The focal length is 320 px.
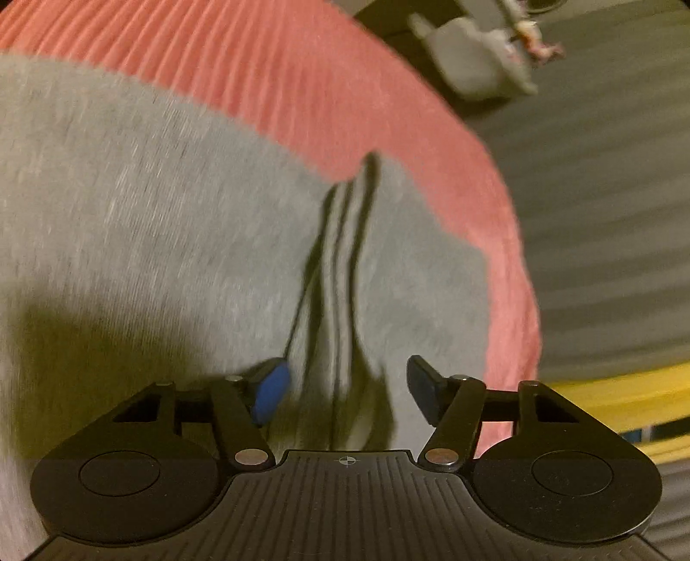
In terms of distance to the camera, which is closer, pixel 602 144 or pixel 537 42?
pixel 602 144

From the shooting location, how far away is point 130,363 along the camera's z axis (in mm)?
96

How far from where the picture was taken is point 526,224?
111.2 cm

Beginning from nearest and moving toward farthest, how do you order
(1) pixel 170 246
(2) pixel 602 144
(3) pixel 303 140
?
(1) pixel 170 246 → (3) pixel 303 140 → (2) pixel 602 144

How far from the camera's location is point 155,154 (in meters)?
0.107

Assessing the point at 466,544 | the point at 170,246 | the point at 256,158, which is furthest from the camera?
the point at 256,158

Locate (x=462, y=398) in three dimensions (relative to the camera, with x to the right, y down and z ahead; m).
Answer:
(0.033, 0.031, 0.082)

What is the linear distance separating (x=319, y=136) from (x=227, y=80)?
75 mm

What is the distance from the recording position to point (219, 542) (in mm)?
35

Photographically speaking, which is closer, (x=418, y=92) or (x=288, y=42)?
(x=288, y=42)

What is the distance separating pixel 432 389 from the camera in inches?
4.02

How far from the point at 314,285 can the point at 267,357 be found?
41mm

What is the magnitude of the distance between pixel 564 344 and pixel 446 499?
116.3 centimetres

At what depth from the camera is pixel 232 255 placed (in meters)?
0.135

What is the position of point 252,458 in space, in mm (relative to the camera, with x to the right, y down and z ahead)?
(-18, 34, 57)

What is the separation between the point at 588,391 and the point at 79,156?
3.935 ft

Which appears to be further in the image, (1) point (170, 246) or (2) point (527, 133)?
(2) point (527, 133)

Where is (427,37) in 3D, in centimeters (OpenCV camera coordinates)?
(33.2, -98.7, 96.9)

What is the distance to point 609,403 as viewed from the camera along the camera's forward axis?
0.717 metres

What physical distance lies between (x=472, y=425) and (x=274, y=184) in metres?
0.137

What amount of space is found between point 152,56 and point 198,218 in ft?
0.366

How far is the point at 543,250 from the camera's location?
104.9 centimetres

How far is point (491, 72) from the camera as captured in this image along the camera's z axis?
951 mm
